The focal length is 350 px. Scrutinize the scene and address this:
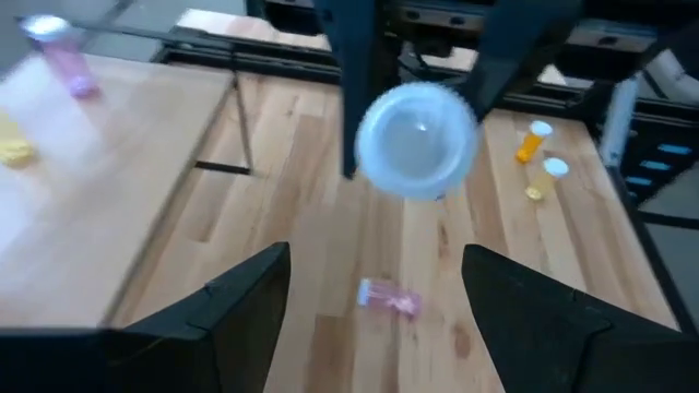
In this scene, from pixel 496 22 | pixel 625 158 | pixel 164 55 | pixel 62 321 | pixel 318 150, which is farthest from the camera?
pixel 625 158

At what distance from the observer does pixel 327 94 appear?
0.59m

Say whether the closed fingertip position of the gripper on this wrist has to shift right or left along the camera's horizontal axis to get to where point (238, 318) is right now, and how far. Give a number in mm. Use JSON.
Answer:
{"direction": "left", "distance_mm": 32}

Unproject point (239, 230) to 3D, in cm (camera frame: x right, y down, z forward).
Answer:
(-13.3, 3.7, 41.9)

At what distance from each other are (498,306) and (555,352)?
0.02 meters

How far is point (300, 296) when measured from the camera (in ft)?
1.24

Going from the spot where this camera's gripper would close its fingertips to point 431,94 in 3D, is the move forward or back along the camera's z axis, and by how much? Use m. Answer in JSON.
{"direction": "back", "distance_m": 0.022}

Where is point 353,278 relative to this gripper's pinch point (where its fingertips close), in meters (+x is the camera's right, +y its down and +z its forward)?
(-0.008, 0.069, 0.286)

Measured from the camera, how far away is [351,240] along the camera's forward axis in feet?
1.39

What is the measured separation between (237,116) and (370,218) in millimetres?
266

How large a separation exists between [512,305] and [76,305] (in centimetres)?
24.1

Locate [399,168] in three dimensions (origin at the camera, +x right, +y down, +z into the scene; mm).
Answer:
(13, -8, 94)

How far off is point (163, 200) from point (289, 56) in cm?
45.1

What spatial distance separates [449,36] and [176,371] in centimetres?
17.5

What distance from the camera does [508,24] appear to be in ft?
0.46

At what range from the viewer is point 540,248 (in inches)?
17.43

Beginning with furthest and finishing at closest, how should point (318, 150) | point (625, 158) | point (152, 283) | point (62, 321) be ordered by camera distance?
point (625, 158) > point (318, 150) > point (152, 283) > point (62, 321)

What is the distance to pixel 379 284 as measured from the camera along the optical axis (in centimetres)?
39.2

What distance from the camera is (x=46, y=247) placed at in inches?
9.00

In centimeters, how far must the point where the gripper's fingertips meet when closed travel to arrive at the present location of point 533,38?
10.8

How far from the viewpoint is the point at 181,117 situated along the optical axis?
315mm

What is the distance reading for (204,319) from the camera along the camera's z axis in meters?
0.06

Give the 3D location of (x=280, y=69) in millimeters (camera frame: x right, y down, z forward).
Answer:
(-123, -224, 606)

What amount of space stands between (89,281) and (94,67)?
0.24 meters

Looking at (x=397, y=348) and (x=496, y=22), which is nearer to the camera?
(x=496, y=22)

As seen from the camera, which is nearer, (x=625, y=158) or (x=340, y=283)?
(x=340, y=283)
